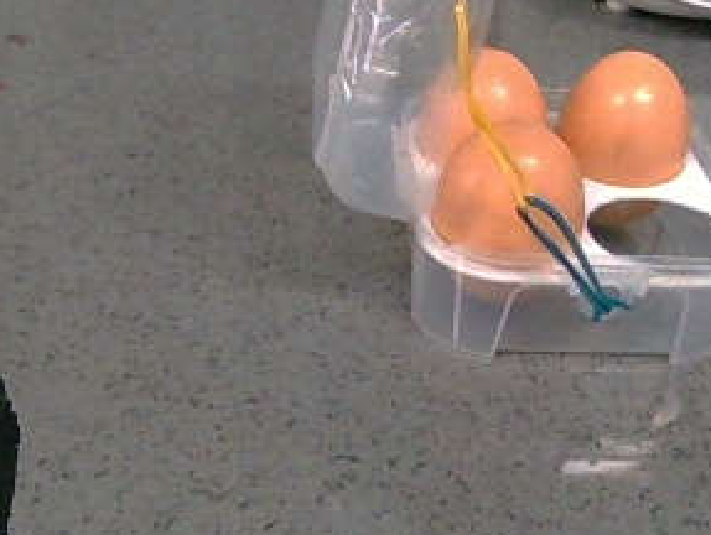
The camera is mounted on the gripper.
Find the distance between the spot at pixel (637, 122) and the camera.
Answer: Roughly 0.293 metres from the viewpoint.
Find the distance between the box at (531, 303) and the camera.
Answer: Roughly 0.272 metres from the viewpoint.
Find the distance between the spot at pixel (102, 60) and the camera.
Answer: Roughly 0.432 metres from the viewpoint.
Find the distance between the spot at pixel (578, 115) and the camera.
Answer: Roughly 0.308 metres from the viewpoint.
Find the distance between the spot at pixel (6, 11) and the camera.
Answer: Roughly 0.475 metres from the viewpoint.
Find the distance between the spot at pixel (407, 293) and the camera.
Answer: Roughly 0.306 metres from the viewpoint.
